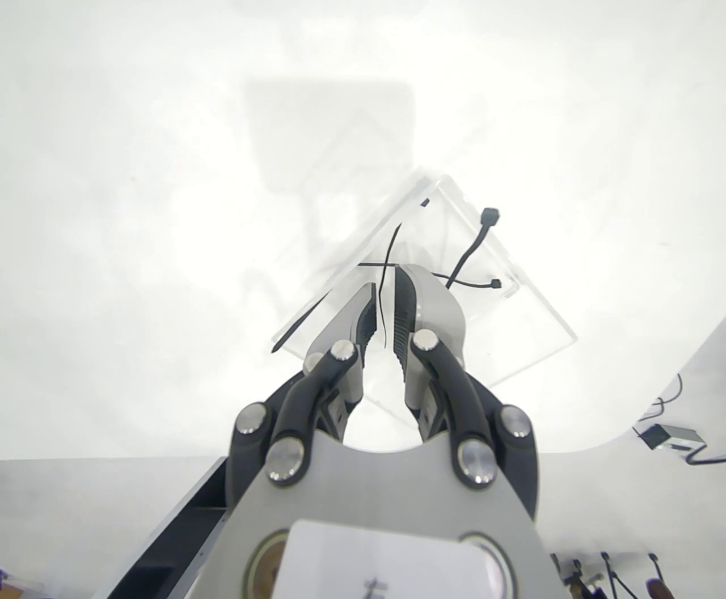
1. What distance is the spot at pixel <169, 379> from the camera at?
179 mm
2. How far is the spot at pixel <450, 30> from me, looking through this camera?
90 mm
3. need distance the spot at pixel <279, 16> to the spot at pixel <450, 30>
60 mm
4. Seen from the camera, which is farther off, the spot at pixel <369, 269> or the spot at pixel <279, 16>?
The spot at pixel <369, 269>
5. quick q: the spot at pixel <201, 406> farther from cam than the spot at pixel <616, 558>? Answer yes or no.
No
